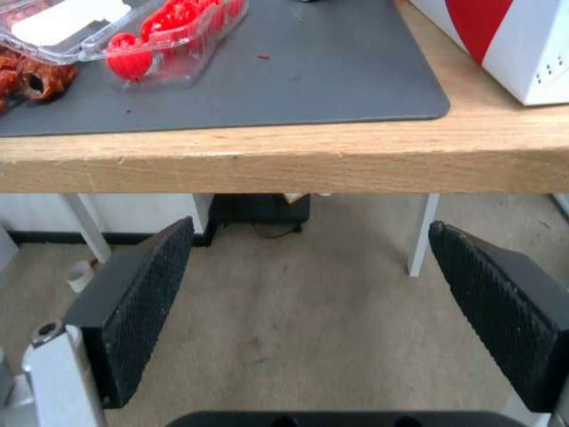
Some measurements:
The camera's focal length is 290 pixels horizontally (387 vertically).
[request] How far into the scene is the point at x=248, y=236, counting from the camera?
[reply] 1.226 m.
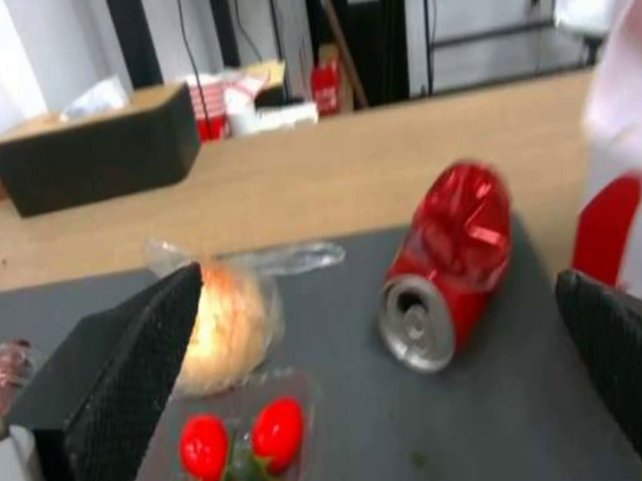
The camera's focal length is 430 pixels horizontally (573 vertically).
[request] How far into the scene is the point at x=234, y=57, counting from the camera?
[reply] 1.257 m.
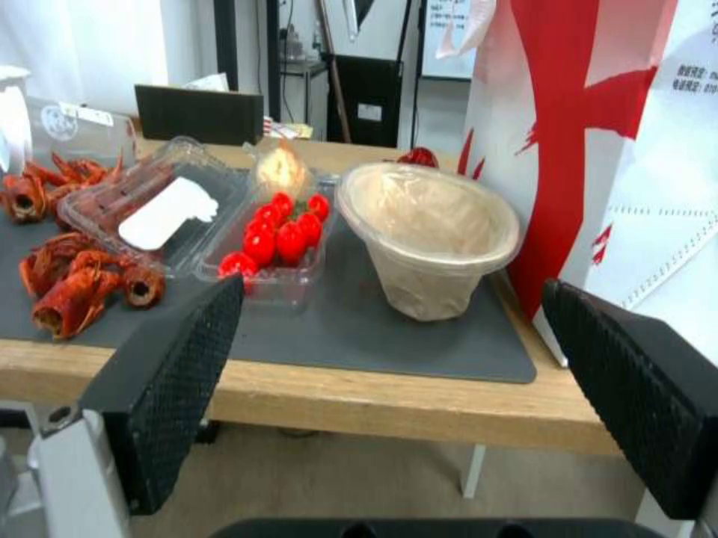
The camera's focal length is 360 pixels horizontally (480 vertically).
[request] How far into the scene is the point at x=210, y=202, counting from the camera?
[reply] 0.402 m.
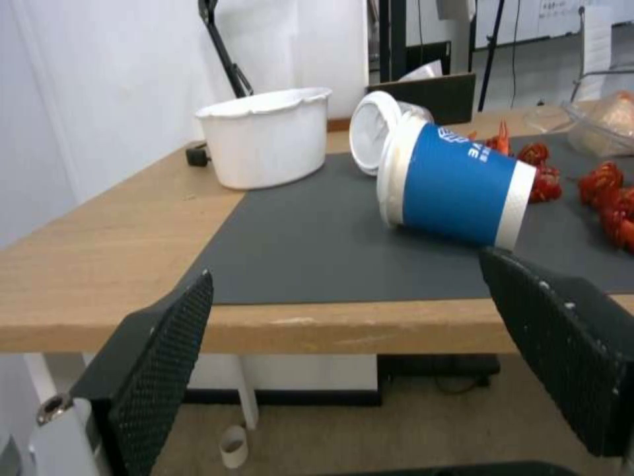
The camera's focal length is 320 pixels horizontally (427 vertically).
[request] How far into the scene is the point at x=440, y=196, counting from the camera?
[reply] 0.275 m.
